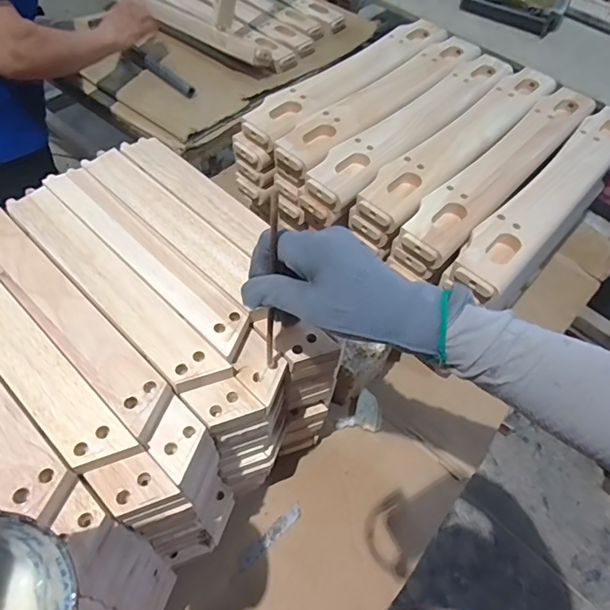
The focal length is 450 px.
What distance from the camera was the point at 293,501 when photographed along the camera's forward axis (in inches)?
23.50

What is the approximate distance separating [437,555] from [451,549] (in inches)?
1.64

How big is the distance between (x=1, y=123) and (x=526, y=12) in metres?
1.059

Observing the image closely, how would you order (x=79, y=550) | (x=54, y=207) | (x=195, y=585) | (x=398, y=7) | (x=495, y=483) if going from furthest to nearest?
(x=495, y=483) > (x=398, y=7) > (x=195, y=585) > (x=54, y=207) > (x=79, y=550)

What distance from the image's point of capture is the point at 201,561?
548mm

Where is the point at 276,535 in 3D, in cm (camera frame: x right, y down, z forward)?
(-3.6, 29.3, 57.0)

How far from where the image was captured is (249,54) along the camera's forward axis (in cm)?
94.8

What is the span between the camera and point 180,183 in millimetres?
496

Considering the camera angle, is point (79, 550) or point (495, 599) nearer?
point (79, 550)

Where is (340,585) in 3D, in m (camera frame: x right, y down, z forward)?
(0.043, 0.341, 0.546)

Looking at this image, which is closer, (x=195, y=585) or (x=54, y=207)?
(x=54, y=207)

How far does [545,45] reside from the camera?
0.887 meters

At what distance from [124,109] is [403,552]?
2.992ft

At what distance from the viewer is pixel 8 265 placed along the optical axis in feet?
1.368

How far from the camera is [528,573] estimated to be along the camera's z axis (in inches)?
48.73

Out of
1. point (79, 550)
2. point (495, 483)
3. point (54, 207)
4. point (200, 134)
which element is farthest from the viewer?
point (495, 483)

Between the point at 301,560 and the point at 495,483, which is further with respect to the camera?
the point at 495,483

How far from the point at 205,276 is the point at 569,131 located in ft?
2.084

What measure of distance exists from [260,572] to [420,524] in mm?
213

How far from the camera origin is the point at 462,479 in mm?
623

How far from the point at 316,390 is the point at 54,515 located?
0.850 feet

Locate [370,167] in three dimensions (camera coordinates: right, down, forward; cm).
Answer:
(9.1, -19.1, 62.3)

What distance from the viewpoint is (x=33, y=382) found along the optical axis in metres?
0.354
